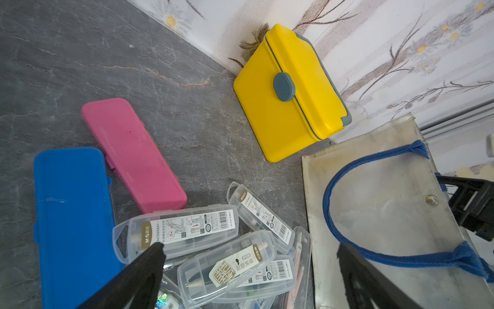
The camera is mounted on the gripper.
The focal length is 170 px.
The displacement from the fingertips to the blue case at pixel [79, 263] in the end-effector frame is 151 mm left, 61 mm down and 32 mm forward.
The off-center distance of the pink case at pixel [132, 155] from the gripper centerline is 142 mm left.
In the photo, the labelled case at pixel [191, 230] is found to the left of the gripper.
Depth-wise, along the approach, the labelled case at pixel [191, 230] lies in front of the fingers by 73 mm.
